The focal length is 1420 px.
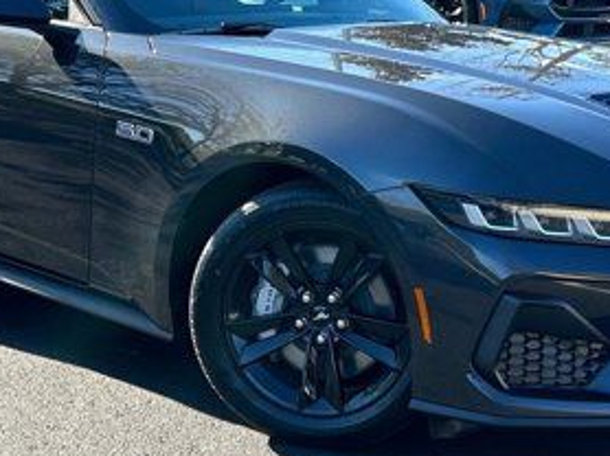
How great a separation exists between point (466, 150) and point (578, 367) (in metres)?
0.61

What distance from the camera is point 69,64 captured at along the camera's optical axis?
171 inches

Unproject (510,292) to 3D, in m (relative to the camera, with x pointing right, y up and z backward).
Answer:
(0.50, -0.16, -3.51)

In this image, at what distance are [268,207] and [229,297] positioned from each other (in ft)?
0.97

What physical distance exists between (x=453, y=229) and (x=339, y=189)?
36cm

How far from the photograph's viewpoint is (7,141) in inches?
175

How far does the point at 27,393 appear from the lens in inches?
170

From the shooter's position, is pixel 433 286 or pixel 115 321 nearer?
pixel 433 286

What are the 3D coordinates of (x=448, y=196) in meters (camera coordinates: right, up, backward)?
(0.36, 0.08, -3.58)

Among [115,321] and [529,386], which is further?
[115,321]

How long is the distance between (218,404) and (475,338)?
3.50ft

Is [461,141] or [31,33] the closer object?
[461,141]

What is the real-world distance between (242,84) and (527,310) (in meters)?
1.08

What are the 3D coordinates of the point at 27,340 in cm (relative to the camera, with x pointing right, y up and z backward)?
(-94, -38, -479)

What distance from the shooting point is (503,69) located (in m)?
4.17

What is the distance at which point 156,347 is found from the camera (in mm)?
4812

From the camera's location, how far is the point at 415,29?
4.78 m

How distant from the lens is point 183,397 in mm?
4367

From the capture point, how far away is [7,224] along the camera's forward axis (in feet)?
14.8

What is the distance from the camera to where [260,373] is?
159 inches

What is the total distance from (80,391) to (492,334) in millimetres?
1438
